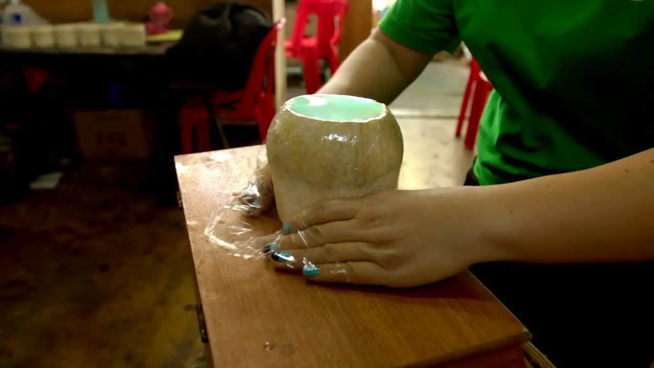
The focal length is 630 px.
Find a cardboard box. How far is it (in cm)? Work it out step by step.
Pixel: (114, 134)
Edges: (77, 132), (154, 136)
Size in pixels = sqrt((154 - 77)**2 + (136 - 132)**2) = 77 px
True size ~ 33.0 cm
Distance from the camera = focal length * true size / size in pixels = 630 * 33.0 / 77 = 270.0 cm
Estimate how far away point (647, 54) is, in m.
0.760
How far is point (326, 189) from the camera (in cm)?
75.5
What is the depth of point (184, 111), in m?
2.297
